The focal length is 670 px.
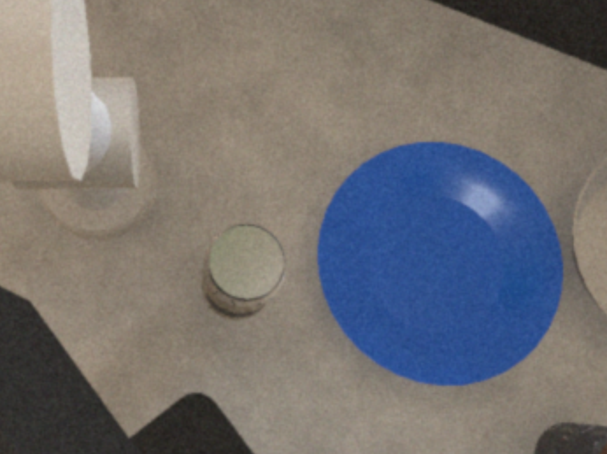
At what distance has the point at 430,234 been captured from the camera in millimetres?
764

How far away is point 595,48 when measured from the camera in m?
0.988

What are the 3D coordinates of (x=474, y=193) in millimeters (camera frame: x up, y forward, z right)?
(37, 779, 188)

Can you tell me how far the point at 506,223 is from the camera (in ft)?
2.546

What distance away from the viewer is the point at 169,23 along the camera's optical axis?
778 millimetres

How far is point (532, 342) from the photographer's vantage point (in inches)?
28.94

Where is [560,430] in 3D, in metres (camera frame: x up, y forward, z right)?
(-0.208, 0.708, 0.258)

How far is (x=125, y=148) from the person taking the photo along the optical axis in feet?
1.755

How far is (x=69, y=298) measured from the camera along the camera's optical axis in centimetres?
68.7

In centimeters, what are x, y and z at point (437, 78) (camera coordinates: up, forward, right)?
(17.4, 81.5, 15.4)

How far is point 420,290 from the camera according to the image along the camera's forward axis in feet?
2.451

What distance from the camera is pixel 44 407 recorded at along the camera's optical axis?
357 mm
